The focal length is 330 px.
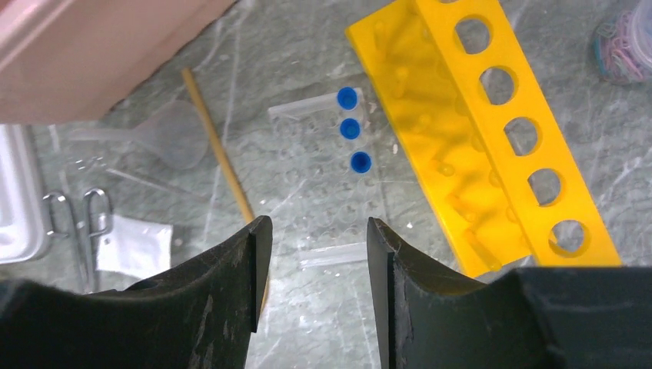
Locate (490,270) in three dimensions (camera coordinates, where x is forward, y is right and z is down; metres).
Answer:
(0.270, 0.129, 0.072)

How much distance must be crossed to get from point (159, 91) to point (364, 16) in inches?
8.00

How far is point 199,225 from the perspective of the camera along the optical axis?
12.70 inches

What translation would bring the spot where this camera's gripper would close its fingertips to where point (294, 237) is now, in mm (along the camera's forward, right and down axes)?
(159, -29, 32)

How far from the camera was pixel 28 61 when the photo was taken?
0.200 m

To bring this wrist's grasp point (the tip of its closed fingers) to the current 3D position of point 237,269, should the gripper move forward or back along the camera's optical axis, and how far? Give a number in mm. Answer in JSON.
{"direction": "back", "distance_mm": 52}

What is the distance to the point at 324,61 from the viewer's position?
28.9 cm

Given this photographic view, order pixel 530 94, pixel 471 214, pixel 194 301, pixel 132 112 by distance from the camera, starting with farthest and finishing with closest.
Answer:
1. pixel 132 112
2. pixel 471 214
3. pixel 530 94
4. pixel 194 301

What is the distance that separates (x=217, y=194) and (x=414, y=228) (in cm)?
18.5

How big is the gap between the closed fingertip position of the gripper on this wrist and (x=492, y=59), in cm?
13.4

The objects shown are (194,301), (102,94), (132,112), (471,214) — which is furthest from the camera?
(132,112)

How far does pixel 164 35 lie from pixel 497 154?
266 millimetres

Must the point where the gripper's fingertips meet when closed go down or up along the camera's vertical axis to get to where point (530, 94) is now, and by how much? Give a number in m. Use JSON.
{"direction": "up", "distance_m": 0.067}

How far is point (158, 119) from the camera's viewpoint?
0.319 metres

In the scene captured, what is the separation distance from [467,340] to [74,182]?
409 mm

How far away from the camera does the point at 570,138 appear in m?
0.263

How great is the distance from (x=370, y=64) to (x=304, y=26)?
0.071 m

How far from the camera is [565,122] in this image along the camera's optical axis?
26.3cm

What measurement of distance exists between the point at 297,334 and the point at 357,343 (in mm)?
57

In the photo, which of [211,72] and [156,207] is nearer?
[211,72]

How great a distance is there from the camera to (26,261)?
36.0 cm

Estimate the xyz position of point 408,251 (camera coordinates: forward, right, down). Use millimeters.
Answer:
(100, 23, 21)

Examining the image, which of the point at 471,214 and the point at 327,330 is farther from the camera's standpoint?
the point at 327,330

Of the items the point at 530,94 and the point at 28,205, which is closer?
the point at 530,94

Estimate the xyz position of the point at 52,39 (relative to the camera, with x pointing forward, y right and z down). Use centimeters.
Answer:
(19.8, -16.7, -8.6)

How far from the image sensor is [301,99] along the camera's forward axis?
11.62 inches

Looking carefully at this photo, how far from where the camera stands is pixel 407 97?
26.7 cm
